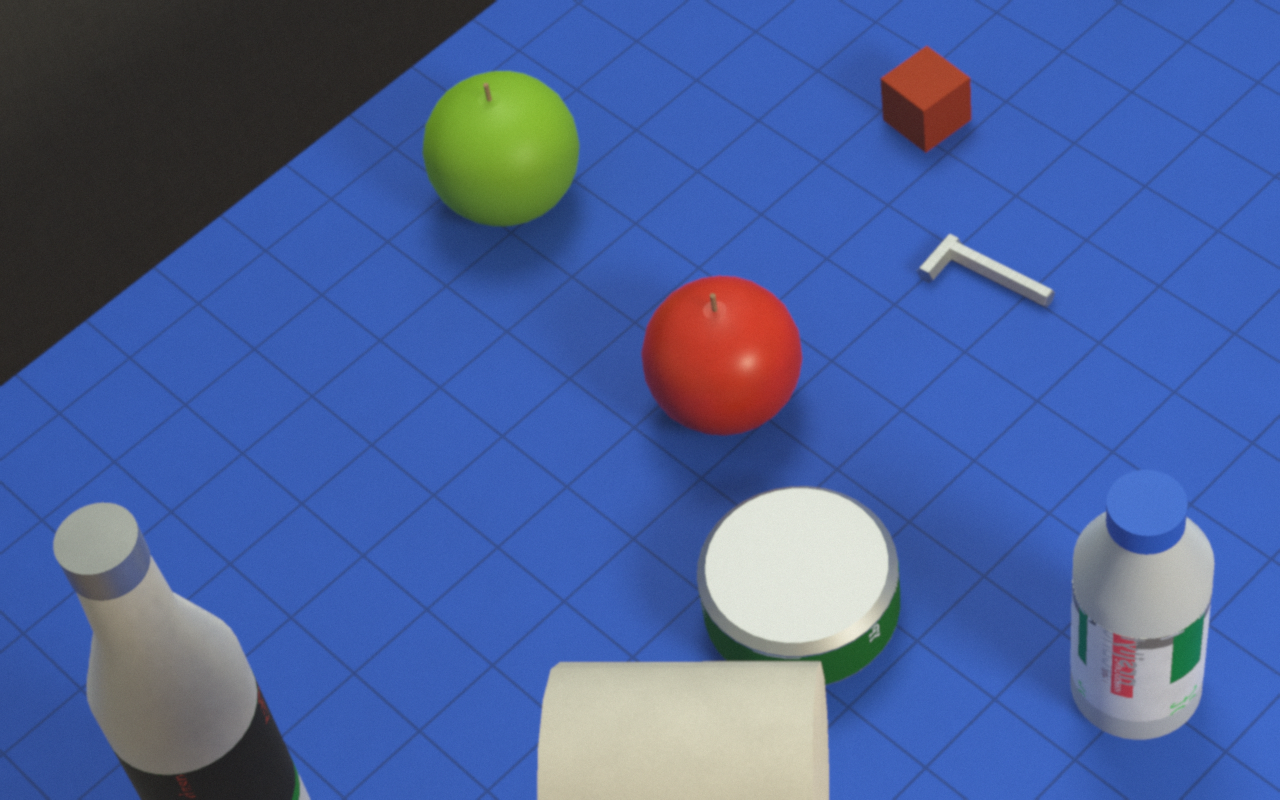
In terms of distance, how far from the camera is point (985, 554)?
1160 millimetres

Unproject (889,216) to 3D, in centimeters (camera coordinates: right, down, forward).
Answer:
(11.9, -8.8, 127.9)

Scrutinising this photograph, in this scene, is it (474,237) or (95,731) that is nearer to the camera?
(95,731)

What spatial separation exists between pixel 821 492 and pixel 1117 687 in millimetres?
156

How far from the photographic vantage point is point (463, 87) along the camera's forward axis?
127.1cm

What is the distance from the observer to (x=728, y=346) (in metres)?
1.165

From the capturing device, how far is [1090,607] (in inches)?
40.84

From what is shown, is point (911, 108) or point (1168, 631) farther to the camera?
point (911, 108)

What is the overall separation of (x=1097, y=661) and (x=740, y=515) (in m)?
0.170

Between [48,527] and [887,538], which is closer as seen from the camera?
[887,538]

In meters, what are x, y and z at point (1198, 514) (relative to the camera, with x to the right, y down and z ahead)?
(0.241, 0.049, 1.159)

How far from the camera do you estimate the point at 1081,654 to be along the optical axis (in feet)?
3.521

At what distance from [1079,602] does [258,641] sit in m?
0.364

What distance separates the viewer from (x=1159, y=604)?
102.1cm

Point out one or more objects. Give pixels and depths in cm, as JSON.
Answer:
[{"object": "can", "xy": [800, 581], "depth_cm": 112.1}, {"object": "hex key", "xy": [983, 268], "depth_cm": 124.4}]

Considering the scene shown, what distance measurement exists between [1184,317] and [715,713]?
1.742 feet

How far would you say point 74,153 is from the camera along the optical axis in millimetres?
1747

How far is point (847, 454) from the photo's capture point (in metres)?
1.199
